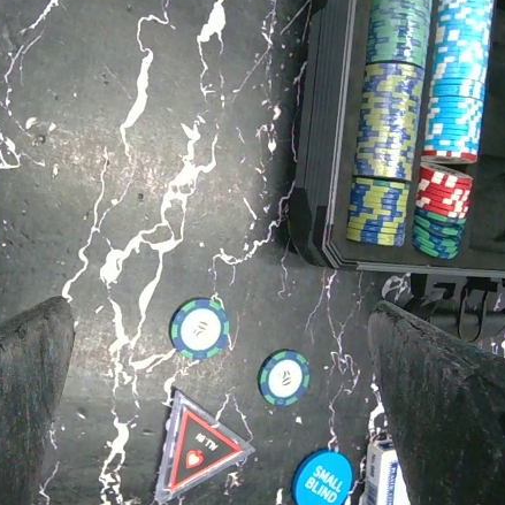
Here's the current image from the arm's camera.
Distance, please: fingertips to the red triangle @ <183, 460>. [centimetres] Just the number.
20.5
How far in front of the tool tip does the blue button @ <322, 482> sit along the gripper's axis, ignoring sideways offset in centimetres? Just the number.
2.2
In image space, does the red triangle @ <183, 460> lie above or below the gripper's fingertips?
below
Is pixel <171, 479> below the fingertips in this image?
yes
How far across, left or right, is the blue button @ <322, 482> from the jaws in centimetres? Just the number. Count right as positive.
7.4
